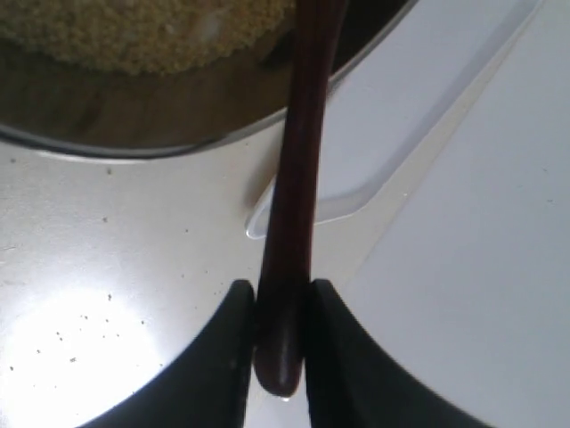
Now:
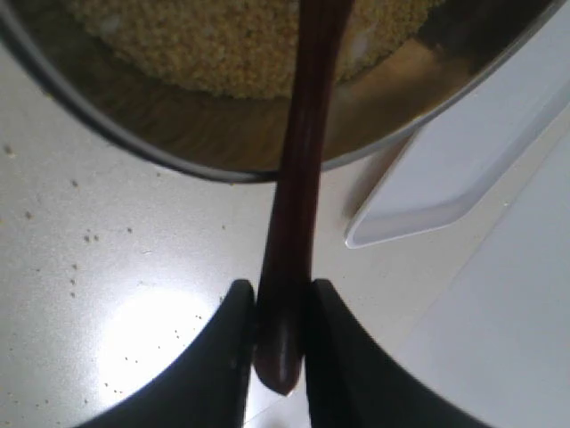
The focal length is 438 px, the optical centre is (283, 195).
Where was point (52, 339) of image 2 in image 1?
out of view
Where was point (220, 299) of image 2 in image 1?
[109, 296]
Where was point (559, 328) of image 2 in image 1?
[452, 308]
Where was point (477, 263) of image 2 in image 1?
[382, 250]
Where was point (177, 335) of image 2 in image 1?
[61, 338]
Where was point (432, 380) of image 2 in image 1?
hidden
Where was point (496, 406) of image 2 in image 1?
hidden
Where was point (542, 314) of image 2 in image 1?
[438, 295]
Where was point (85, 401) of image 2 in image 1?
out of view
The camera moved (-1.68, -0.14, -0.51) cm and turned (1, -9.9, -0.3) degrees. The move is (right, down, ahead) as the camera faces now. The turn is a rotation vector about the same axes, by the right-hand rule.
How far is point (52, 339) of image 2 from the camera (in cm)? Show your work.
In image 1: out of view, so can't triangulate
Estimated depth ≈ 21.3 cm
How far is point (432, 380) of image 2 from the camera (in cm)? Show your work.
In image 1: hidden, so can't triangulate
Estimated depth ≈ 86.8 cm
